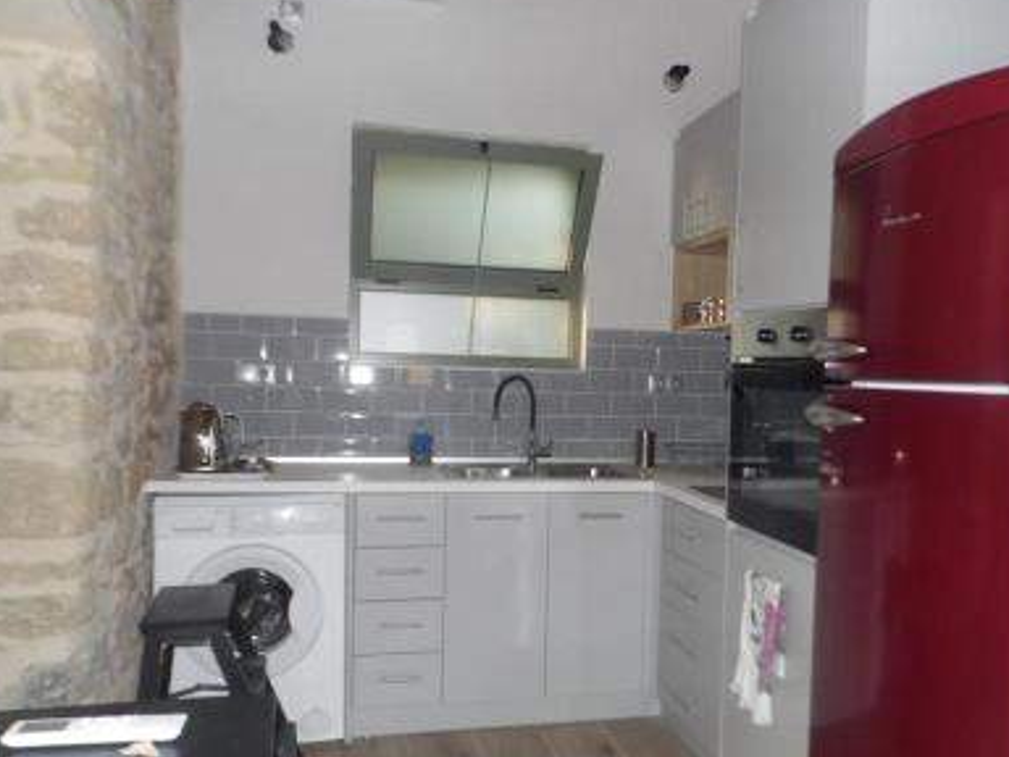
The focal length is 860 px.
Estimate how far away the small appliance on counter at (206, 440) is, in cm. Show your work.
Opposite edges: (206, 401), (206, 472)
Actual span ≈ 25.7 cm
Apparent span = 472 - 401 = 71 px
Depth = focal length · actual span / apparent span = 860 · 25.7 / 71 = 311.3 cm
